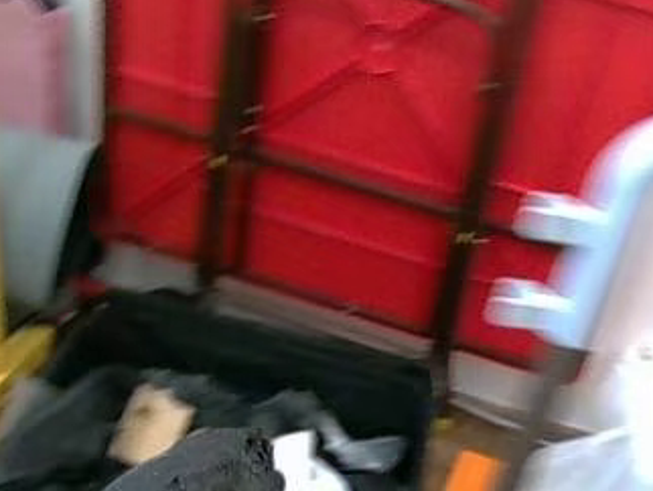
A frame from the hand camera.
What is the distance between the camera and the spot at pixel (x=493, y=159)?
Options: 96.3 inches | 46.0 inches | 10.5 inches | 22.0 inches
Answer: 46.0 inches
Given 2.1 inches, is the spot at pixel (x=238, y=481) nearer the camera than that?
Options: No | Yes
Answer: No
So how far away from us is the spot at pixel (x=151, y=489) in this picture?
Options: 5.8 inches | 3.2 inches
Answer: 3.2 inches
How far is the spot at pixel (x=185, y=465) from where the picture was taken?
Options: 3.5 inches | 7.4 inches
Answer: 3.5 inches
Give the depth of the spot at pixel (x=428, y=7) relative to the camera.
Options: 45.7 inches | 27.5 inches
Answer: 45.7 inches
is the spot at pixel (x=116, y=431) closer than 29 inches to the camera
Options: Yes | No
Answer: No
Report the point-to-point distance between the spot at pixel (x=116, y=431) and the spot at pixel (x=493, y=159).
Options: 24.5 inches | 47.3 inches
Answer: 24.5 inches
